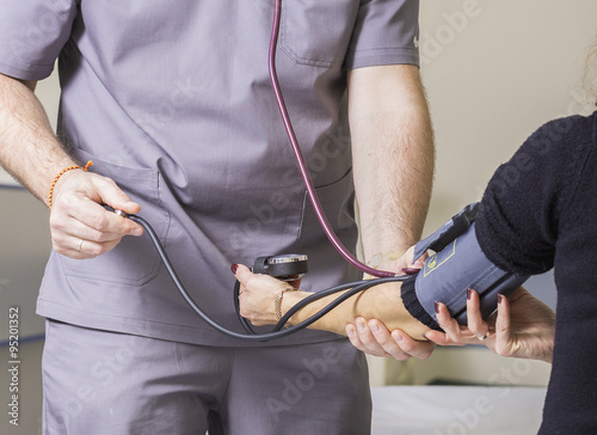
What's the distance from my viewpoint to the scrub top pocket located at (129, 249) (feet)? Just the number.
4.6

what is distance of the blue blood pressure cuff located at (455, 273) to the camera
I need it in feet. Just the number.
3.7

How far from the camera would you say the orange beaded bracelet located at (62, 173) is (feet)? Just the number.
4.3

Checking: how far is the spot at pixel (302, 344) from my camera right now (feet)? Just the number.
4.8

